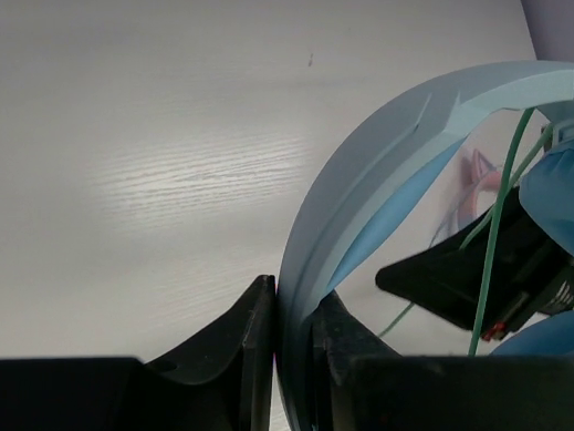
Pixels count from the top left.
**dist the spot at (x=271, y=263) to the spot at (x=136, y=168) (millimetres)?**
165 mm.

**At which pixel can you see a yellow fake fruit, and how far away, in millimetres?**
No yellow fake fruit visible.

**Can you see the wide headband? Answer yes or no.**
Yes.

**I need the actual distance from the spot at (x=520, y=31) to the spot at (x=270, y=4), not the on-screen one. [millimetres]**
466 mm.

